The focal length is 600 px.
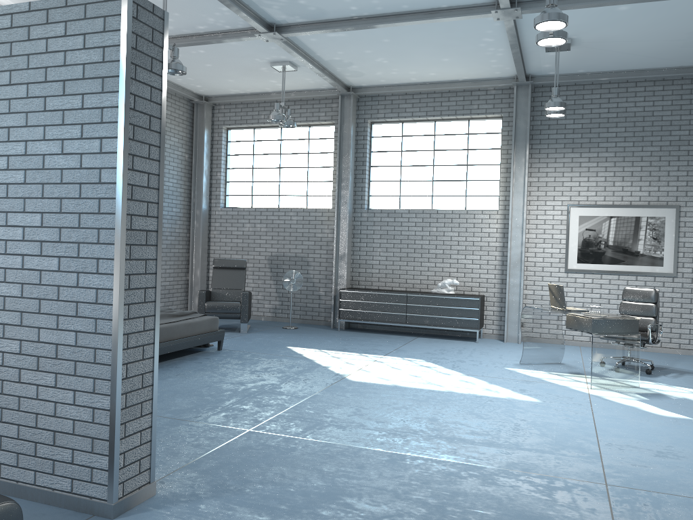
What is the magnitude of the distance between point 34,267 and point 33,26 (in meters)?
1.20

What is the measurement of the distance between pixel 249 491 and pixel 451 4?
5416 millimetres

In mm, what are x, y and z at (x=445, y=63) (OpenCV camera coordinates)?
(1403, -2782, 8493)

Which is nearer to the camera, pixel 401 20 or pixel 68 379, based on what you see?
pixel 68 379

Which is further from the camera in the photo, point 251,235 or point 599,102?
point 251,235

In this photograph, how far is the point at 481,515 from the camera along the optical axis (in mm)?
3022

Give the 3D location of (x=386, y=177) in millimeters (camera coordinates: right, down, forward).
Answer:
(670, -1393, 10164)

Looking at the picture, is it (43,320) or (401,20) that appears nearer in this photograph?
(43,320)

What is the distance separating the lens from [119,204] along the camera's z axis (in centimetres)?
282

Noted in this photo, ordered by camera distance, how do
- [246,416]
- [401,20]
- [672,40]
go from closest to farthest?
[246,416] < [401,20] < [672,40]

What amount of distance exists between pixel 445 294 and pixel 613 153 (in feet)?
10.5

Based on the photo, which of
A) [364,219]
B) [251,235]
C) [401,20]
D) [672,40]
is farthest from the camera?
[251,235]

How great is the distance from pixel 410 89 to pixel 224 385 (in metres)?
5.98

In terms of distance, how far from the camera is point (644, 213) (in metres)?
8.63

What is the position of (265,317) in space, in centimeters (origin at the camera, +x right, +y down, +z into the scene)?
(-144, 102, 1071)

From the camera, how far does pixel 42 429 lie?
299 centimetres

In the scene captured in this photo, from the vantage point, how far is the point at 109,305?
2848 mm

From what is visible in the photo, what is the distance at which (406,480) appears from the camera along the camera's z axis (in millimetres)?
3454

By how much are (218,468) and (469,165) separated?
7259mm

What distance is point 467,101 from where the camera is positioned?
9495 mm

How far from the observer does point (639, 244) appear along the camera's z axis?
8.66 metres

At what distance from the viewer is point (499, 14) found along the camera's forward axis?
20.9ft

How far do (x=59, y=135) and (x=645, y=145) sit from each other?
813 centimetres
